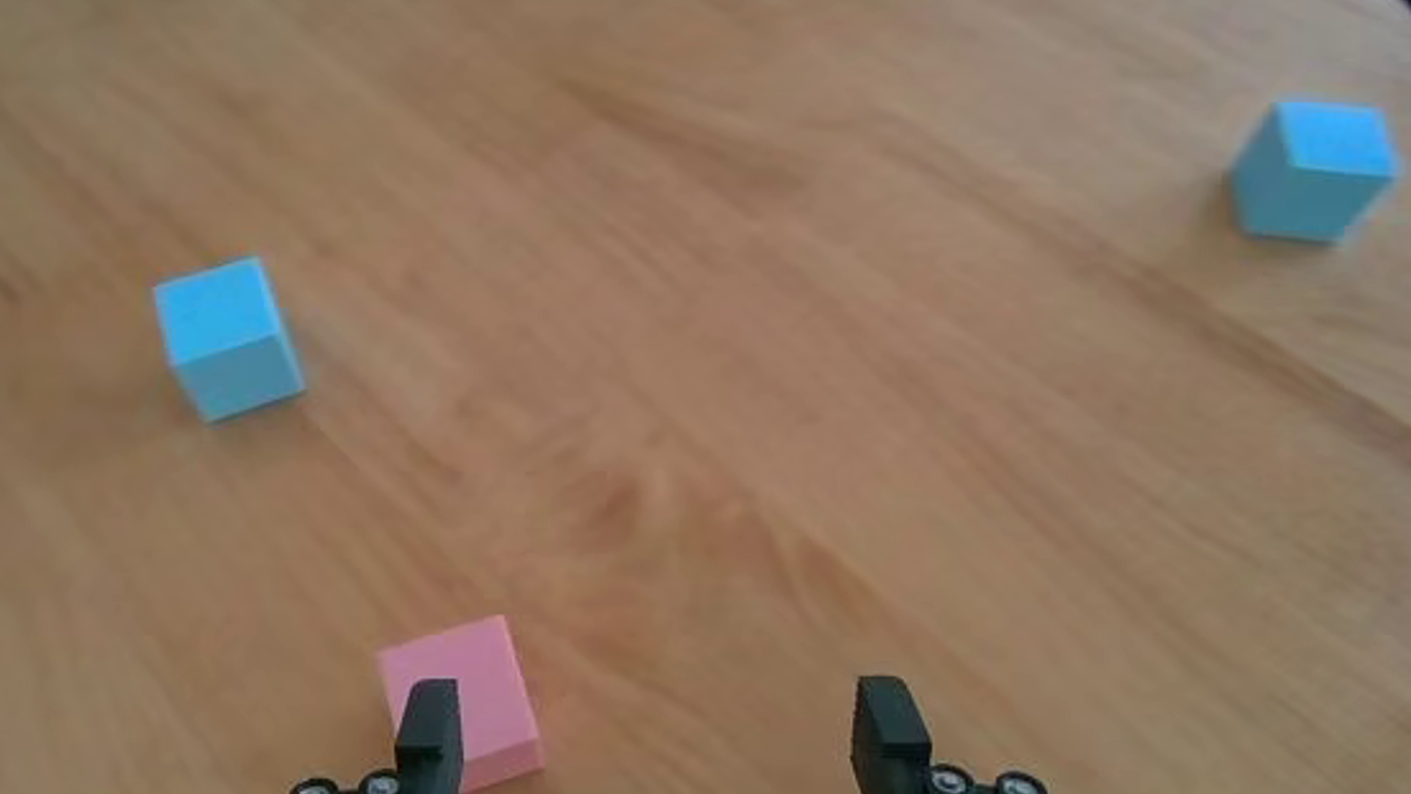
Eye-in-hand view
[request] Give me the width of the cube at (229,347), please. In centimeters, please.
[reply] Somewhere near 3.1 centimeters.
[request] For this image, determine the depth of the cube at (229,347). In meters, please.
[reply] The camera is 0.275 meters from the cube at (229,347).
